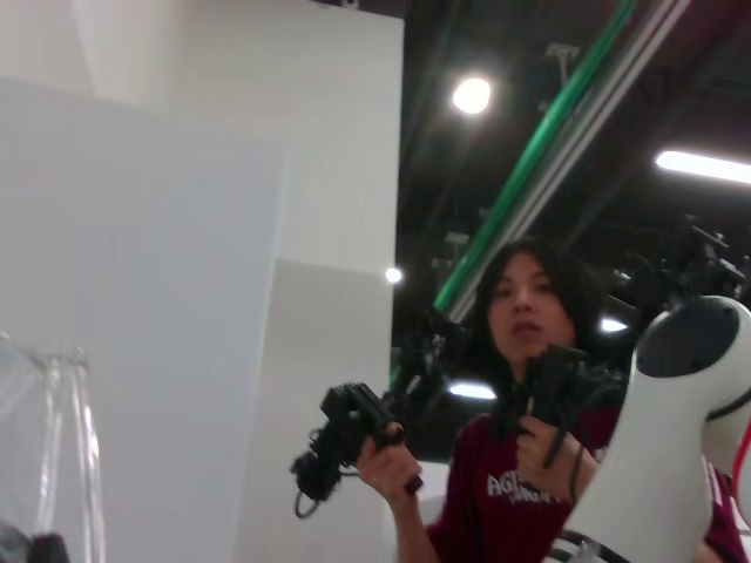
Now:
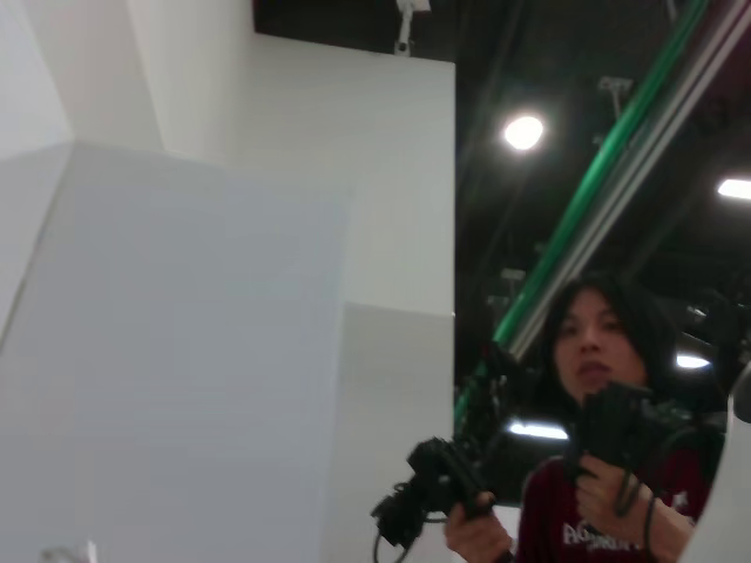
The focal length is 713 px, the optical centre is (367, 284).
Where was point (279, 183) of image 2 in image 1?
[210, 131]
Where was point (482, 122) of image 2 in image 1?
[431, 85]
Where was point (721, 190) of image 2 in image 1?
[658, 161]
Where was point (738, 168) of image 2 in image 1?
[677, 140]
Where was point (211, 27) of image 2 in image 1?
out of view
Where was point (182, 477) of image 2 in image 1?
[98, 430]
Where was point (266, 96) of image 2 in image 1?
[208, 44]
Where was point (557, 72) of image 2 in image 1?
[507, 35]
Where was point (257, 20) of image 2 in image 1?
out of view
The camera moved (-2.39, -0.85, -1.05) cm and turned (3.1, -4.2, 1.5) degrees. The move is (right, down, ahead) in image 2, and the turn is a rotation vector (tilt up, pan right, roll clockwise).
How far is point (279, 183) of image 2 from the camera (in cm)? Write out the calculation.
Match in image 1: (210, 131)
Lens distortion: small
Corrected for the turn = (210, 131) rotated by (-3.1, 4.2, -1.5) degrees = (262, 176)
Disparity in x = 262 - 279 = -17 px
Pixels from centre = 262 - 367 = -105 px
Depth = (focal length × move right - pixels from centre × move ahead) / disparity = (713 × (-2.39) - (-105) × (-1.05)) / (-17) = (-1704.07 - 110.25) / (-17) = -1814.32 / (-17) = 106.7 cm
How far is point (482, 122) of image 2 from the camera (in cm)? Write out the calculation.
Match in image 1: (431, 85)
Lens distortion: small
Corrected for the turn = (431, 85) rotated by (-3.1, 4.2, -1.5) degrees = (478, 122)
Disparity in x = 478 - 482 = -4 px, too small to triangulate
Depth ≈ 425.7 cm
